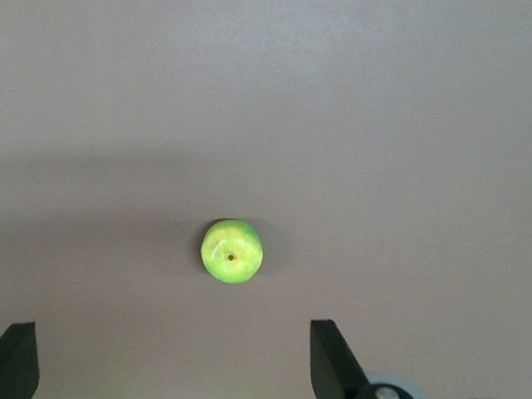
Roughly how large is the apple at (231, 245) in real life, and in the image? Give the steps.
Real size: about 7.9 cm
Endpoints: (231, 220), (231, 283)
Apparent size = 283 - 220 = 63 px
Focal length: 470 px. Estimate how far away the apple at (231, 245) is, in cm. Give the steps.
Distance = focal length * real size / apparent size = 470 * 7.9 / 63 = 58.9 cm
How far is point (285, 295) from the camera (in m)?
0.667
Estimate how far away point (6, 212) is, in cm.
65.2
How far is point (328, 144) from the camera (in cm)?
62.5
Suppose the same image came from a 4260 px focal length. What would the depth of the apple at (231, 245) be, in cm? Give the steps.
Distance = focal length * real size / apparent size = 4260 * 7.9 / 63 = 534.2 cm
